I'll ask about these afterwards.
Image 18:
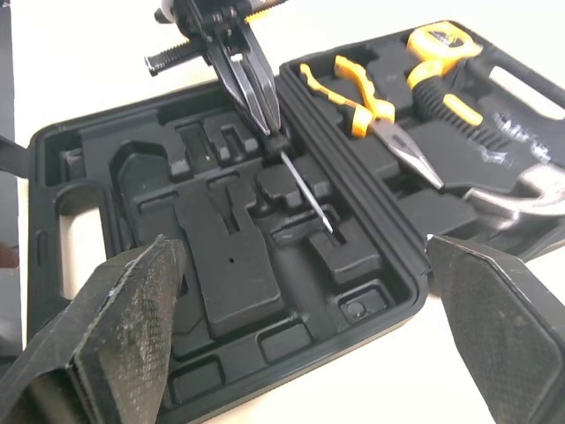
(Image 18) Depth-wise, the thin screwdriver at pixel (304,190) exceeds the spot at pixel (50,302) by 4.0 centimeters.
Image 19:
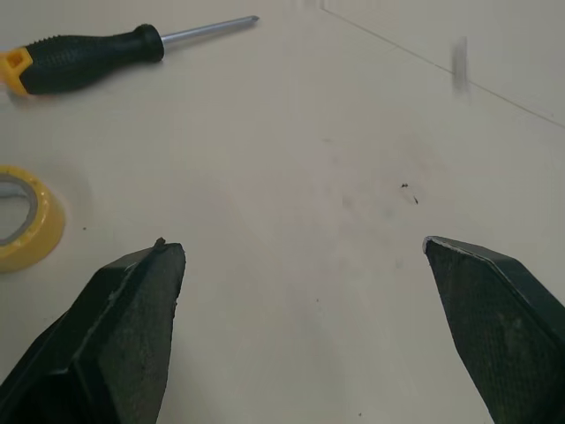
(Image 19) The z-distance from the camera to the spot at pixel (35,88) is 18.0 centimeters.
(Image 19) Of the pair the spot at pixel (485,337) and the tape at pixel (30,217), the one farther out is the tape at pixel (30,217).
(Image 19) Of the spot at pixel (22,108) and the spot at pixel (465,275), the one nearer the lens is the spot at pixel (465,275).
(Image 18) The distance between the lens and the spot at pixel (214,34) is 22.6 centimeters.
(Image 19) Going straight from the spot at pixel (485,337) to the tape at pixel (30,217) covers 16.9 centimeters.
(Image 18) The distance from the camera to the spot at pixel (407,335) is 17.0 centimeters.
